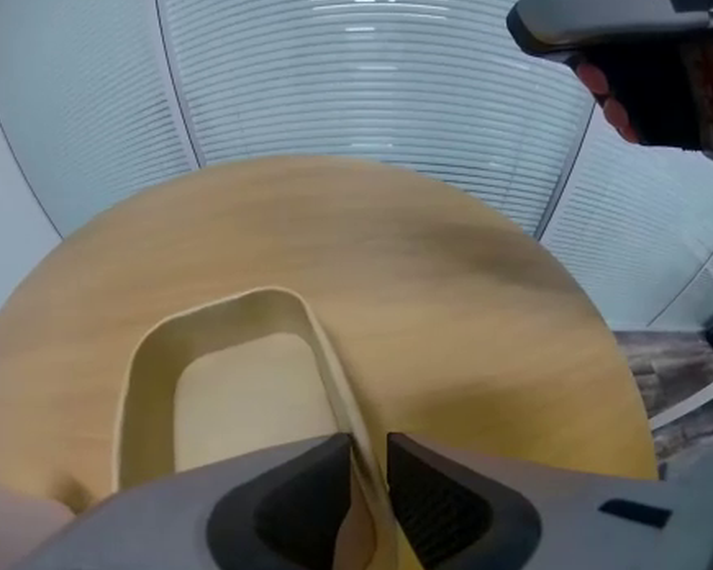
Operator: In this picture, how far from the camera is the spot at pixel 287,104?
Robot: About 22.3 inches.
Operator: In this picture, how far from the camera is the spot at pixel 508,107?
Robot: About 19.8 inches.
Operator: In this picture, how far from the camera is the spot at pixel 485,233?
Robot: About 11.6 inches.
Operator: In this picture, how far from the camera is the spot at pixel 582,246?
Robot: About 28.2 inches.
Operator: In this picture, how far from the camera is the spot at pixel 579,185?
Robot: About 23.0 inches.
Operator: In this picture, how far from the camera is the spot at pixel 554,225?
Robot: About 26.7 inches.
